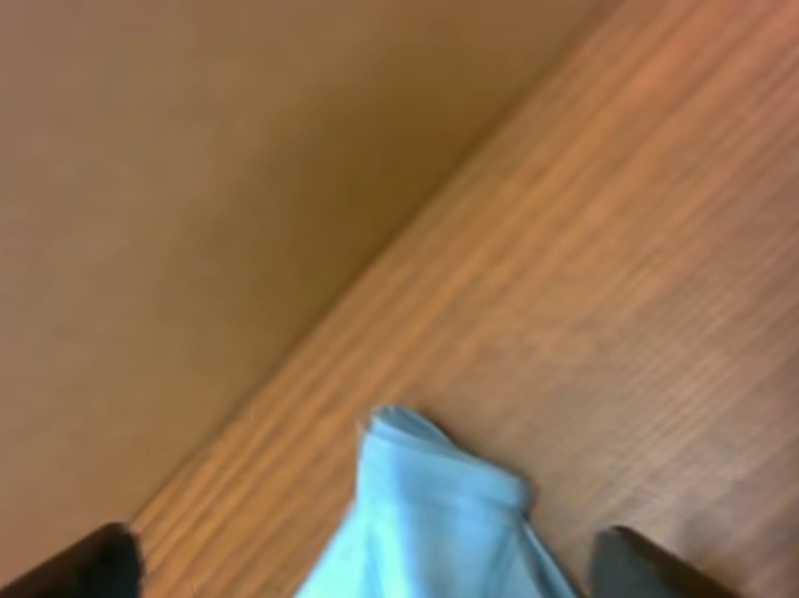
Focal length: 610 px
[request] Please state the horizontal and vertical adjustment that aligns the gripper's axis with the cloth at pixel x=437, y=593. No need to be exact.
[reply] 0.02 m to the right / 0.06 m down.
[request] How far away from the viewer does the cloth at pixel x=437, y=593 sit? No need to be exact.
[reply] 0.17 m.
